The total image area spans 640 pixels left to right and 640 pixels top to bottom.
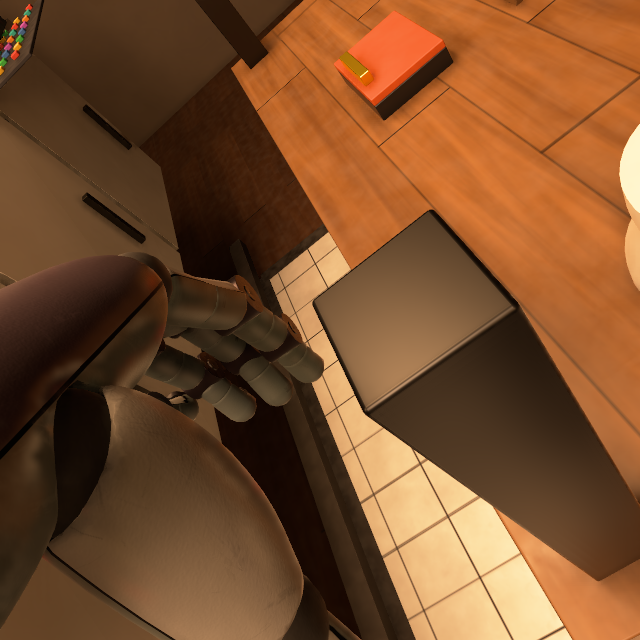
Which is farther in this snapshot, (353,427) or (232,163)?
(232,163)

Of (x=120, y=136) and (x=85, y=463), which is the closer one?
(x=85, y=463)

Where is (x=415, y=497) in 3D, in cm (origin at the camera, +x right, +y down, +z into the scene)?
(24.0, 44.6, 134.7)

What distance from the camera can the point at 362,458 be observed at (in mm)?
1488

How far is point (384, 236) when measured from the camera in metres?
0.645

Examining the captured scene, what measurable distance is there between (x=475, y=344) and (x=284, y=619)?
0.261ft

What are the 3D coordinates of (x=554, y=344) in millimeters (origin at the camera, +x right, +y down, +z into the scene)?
(202, 21, 461)

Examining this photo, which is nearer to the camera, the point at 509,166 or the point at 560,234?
the point at 560,234

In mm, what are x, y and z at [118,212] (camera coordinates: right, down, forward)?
(-526, -281, 1399)

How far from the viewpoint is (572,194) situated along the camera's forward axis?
52.4 centimetres

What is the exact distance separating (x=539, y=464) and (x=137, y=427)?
169 millimetres

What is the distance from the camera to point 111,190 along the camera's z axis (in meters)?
1.454

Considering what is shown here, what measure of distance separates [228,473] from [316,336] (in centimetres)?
173.2

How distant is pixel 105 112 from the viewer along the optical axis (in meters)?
3.497

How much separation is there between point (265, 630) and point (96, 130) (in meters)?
1.822

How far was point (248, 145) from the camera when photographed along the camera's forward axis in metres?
2.805

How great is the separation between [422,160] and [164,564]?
65.7 cm

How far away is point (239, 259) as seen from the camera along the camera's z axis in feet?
7.211

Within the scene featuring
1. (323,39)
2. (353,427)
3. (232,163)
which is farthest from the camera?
(232,163)

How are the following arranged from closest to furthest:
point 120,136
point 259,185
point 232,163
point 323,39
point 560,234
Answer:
1. point 560,234
2. point 323,39
3. point 120,136
4. point 259,185
5. point 232,163

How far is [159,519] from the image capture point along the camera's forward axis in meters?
0.078

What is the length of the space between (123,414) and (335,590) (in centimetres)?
144.7

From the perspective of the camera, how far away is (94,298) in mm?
97
